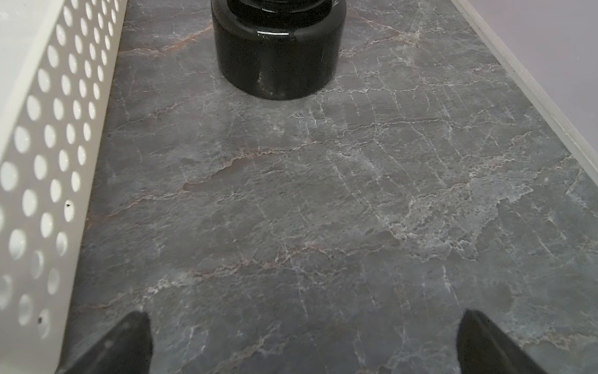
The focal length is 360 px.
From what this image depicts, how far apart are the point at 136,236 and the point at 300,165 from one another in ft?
0.305

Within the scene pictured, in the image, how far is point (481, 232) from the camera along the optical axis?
0.199 meters

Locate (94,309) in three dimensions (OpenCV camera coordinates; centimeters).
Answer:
(-8.9, 4.8, 16.4)

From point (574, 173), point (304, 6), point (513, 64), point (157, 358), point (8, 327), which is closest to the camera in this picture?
point (8, 327)

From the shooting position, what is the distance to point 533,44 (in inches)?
11.62

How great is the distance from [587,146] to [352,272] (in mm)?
207

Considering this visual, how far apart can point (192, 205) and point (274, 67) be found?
0.286 feet

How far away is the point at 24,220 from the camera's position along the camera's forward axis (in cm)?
11.9

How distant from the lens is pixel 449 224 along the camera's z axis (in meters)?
0.200

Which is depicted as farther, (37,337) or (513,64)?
(513,64)

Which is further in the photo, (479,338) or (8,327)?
(8,327)

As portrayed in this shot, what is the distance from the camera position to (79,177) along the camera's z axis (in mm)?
166

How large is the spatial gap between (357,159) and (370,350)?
0.315ft

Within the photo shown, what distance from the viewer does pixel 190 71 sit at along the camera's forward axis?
0.245m

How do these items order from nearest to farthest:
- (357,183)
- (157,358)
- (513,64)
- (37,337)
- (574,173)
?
(37,337), (157,358), (357,183), (574,173), (513,64)

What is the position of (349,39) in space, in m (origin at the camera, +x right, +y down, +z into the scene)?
(0.042, -0.113, 0.279)

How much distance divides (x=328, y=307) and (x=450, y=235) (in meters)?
0.077

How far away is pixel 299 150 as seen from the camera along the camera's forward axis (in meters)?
0.216

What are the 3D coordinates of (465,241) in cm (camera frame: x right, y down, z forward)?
(8.8, 2.6, 19.5)

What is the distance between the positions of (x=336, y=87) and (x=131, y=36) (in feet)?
0.528

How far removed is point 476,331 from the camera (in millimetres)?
93

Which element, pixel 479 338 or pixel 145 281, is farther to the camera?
pixel 145 281

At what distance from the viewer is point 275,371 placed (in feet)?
0.517
